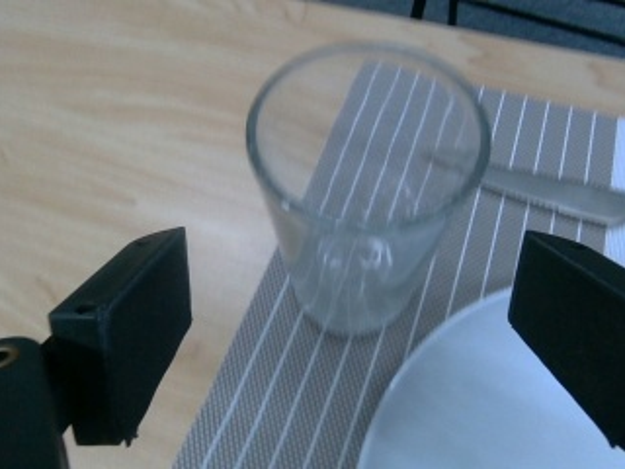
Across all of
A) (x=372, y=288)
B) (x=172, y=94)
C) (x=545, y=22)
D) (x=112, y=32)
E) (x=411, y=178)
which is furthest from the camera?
(x=545, y=22)

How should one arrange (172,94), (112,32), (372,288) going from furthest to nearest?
(112,32) → (172,94) → (372,288)

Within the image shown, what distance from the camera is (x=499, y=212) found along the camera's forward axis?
8.61 inches

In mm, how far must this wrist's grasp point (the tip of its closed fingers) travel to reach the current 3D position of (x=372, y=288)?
42

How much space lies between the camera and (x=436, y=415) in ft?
0.561

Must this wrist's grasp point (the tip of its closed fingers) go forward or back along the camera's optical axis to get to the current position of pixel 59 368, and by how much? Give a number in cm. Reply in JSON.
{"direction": "back", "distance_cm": 4.8}

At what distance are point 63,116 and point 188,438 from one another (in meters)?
0.215

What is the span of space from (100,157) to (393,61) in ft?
0.623

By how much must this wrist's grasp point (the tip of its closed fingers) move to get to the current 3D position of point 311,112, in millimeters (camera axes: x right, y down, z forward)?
(-8, -51, 43)

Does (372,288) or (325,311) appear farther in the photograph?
(325,311)

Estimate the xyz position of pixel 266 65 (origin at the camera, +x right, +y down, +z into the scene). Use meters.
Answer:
(-0.030, -0.111, 0.279)

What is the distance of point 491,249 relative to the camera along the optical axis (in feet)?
0.689

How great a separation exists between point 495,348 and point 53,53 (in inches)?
13.27

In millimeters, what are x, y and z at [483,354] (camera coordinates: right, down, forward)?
(72, 51, 179)

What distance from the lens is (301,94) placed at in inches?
5.77

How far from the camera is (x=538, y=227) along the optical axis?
21.4cm

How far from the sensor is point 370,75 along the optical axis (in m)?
0.147

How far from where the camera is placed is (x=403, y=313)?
0.198m

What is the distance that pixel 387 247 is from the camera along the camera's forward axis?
0.409 feet

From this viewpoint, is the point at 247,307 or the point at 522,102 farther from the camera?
the point at 522,102

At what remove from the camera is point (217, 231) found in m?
0.225

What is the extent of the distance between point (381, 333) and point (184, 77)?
0.678ft

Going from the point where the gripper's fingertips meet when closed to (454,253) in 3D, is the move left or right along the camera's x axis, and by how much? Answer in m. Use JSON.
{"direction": "right", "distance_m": 0.062}

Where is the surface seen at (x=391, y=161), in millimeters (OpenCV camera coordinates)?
(33, -30, 175)

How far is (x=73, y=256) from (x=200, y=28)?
18.3 centimetres

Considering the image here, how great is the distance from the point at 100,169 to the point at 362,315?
0.179 metres

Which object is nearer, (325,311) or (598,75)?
(325,311)
